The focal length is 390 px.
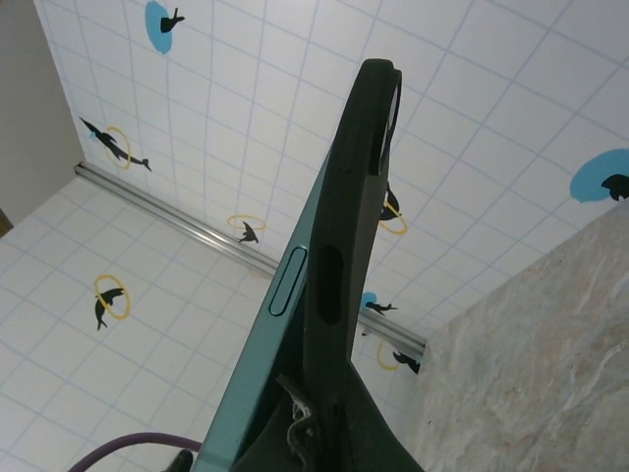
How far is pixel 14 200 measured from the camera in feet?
6.46

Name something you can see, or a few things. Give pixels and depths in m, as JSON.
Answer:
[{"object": "phone case", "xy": [349, 197], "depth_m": 0.093}]

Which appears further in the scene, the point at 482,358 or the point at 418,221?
the point at 418,221

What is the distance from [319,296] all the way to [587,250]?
525 millimetres

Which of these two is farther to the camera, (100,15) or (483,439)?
(100,15)

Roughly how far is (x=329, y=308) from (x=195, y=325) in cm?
81.9

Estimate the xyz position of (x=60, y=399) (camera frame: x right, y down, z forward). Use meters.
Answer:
(-0.475, 0.300, 0.700)

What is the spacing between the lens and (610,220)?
46.5 cm

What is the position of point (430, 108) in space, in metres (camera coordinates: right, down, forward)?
(0.148, -0.168, 0.503)

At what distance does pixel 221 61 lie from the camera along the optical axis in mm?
583

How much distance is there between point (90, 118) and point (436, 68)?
727 mm

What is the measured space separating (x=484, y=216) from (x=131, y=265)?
2.428ft

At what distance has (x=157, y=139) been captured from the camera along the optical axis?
30.66 inches

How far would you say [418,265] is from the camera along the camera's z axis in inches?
29.02

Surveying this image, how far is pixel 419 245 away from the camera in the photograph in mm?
697

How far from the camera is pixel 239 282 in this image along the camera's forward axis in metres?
0.91

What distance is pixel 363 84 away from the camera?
0.400 ft

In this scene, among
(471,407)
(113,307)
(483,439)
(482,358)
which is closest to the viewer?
(483,439)
